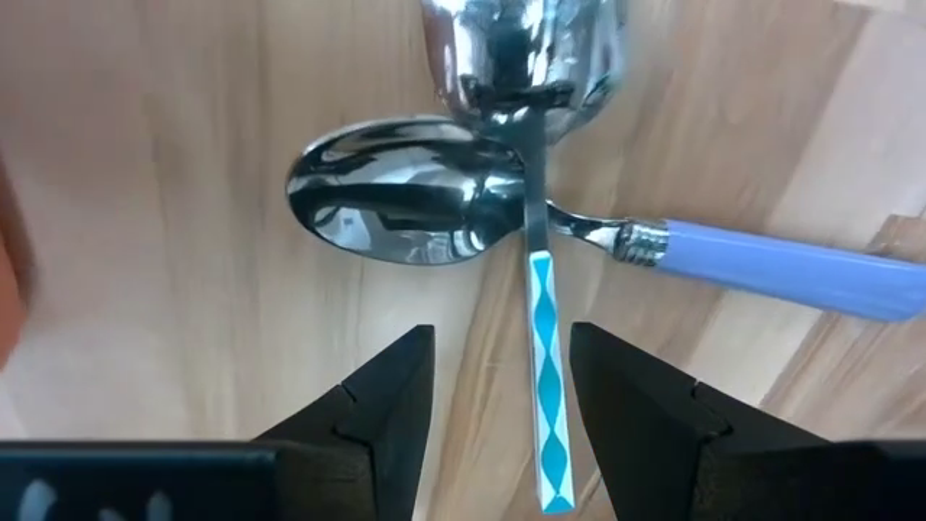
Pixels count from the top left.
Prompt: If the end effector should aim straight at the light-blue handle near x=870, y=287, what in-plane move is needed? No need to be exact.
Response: right: 9 cm and up: 1 cm

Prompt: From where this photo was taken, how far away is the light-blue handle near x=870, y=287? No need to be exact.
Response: 12 cm

